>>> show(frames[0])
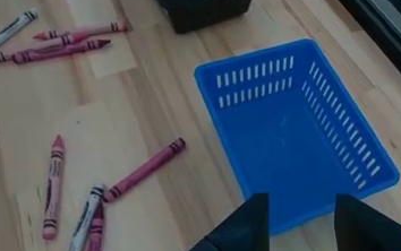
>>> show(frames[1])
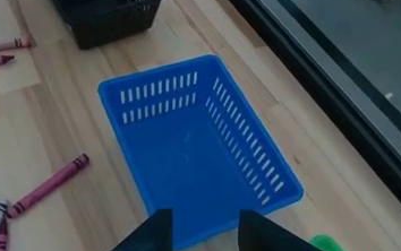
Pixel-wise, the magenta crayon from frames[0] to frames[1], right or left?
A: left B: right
A
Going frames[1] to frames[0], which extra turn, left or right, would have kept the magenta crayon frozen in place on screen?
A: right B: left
A
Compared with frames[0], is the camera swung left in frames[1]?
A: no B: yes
A
